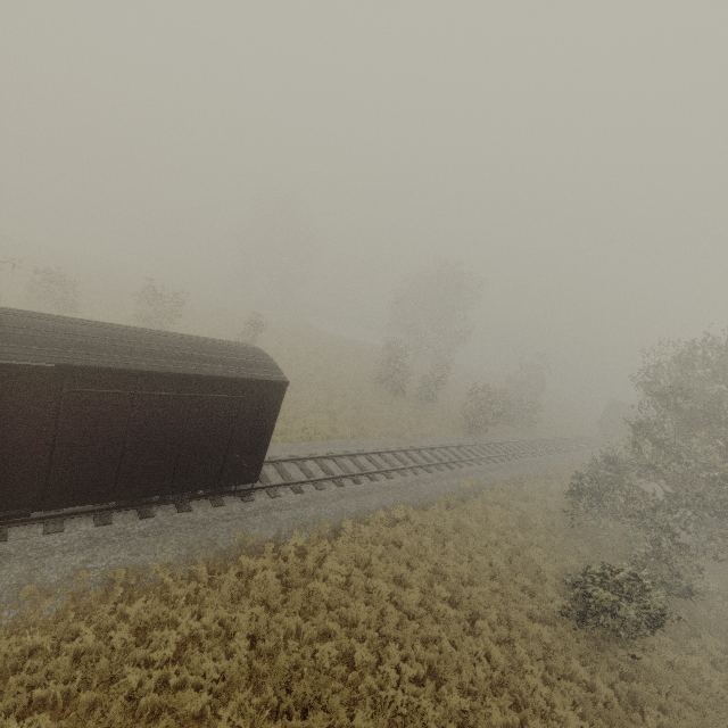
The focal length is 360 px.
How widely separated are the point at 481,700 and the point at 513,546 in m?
7.83

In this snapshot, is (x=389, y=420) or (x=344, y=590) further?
(x=389, y=420)

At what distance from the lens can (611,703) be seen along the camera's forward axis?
1057cm

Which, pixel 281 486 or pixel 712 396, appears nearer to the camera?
pixel 281 486

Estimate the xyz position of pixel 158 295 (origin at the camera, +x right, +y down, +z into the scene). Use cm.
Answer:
(-1489, -499, 2639)

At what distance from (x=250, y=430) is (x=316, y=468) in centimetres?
598

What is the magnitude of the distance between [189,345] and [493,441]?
2465 cm

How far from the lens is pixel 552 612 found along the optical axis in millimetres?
12844

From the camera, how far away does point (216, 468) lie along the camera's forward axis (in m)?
10.8

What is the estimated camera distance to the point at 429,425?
28094 mm

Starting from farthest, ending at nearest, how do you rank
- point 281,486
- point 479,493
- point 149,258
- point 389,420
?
point 149,258 > point 389,420 > point 479,493 > point 281,486

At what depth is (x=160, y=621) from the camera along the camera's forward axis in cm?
838

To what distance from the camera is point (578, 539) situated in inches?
742

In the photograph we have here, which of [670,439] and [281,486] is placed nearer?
[281,486]

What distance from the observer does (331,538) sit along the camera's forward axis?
1305 cm

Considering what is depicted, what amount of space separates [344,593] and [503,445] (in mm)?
20934

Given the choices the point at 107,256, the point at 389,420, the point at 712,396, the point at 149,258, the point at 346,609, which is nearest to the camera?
the point at 346,609

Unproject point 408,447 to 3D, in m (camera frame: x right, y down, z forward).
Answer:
(2.71, 5.04, 21.92)

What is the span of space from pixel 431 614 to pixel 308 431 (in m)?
10.6

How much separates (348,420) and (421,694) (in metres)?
15.3

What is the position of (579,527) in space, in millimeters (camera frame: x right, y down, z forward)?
(12297, 9312, 20766)

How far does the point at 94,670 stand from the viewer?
7.40 meters
